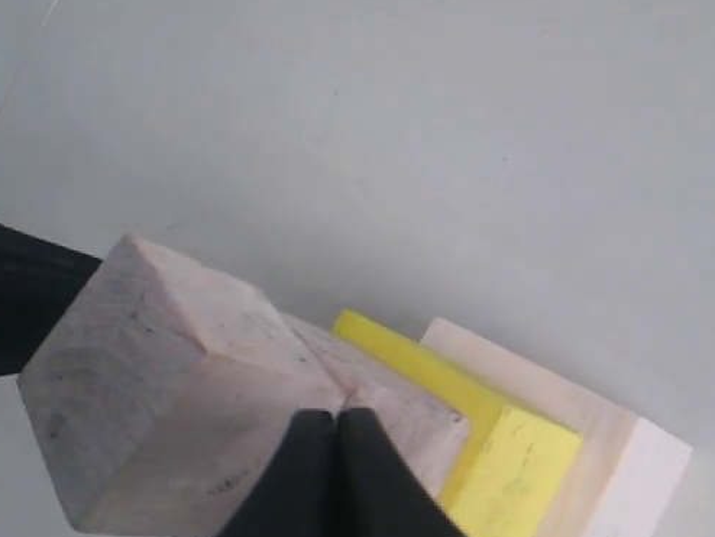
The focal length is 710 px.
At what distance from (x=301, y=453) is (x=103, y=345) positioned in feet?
0.179

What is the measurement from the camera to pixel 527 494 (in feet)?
0.687

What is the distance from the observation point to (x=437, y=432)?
6.76 inches

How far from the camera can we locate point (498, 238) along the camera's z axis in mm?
358

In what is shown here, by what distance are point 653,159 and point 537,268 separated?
69mm

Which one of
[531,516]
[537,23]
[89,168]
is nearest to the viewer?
[531,516]

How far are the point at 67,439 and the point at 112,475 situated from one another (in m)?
0.016

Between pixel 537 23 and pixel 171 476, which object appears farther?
pixel 537 23

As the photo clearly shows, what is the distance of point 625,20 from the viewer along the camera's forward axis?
0.356 m

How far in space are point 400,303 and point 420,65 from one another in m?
0.146

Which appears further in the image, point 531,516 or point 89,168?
point 89,168

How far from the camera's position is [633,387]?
300mm

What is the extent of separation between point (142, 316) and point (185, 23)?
0.515m

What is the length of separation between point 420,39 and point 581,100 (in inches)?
4.61

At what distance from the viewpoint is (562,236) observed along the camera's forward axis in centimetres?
33.9

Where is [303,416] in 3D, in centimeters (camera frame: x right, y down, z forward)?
(-0.9, 2.3, 11.3)

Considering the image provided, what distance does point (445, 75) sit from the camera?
1.346 ft

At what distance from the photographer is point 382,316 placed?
383 millimetres

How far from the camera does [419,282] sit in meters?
0.376

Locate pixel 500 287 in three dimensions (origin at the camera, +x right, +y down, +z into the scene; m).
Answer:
(0.069, 0.009, 0.349)

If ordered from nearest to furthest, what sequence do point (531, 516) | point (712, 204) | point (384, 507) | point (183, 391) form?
point (384, 507) < point (183, 391) < point (531, 516) < point (712, 204)

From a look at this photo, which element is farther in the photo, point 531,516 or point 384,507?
point 531,516

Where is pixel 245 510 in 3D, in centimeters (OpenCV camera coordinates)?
(-1.3, 2.9, 8.5)
